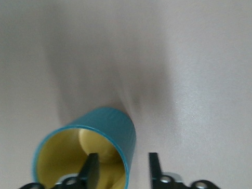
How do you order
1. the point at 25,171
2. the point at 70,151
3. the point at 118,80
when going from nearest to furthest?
1. the point at 70,151
2. the point at 118,80
3. the point at 25,171

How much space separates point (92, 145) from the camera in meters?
0.25

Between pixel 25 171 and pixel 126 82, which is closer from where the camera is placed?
pixel 126 82

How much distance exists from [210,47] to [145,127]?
12.3cm

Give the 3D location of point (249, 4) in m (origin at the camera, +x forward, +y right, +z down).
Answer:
(0.216, 0.140, -0.101)

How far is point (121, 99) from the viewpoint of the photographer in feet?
0.81

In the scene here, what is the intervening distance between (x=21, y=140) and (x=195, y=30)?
26.0 cm

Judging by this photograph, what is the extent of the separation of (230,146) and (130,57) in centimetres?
16.0

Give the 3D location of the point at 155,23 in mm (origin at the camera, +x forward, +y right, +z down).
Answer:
(232, 34, -84)

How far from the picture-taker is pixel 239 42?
0.728ft

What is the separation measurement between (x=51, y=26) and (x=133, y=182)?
22.0 centimetres

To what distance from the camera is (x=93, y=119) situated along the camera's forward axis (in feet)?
0.61

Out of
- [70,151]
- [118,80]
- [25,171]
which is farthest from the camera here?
[25,171]

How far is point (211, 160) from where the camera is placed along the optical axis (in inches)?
9.48

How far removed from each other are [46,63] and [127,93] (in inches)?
4.29

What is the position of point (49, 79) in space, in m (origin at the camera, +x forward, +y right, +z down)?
(0.258, -0.097, -0.019)

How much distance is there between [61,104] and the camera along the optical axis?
25.9 centimetres

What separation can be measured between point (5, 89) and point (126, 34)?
17.2 centimetres

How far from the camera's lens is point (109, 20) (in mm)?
239

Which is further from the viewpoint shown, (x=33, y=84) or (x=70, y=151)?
(x=33, y=84)

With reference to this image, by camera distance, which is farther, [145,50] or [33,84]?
[33,84]

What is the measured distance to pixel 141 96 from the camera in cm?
24.4

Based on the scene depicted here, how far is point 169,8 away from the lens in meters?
0.23
